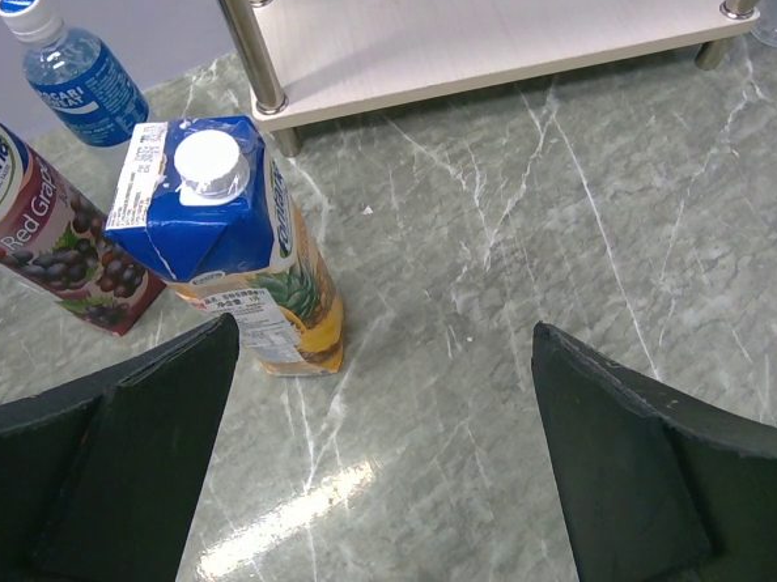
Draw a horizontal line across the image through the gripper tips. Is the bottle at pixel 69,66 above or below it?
above
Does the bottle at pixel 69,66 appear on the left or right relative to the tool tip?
left
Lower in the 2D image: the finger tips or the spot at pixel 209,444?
the spot at pixel 209,444
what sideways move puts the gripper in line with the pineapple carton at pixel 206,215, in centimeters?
8.3 cm left
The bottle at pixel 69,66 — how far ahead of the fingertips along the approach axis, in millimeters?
approx. 264 mm
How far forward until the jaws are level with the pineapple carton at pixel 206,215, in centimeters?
approx. 8.1 cm
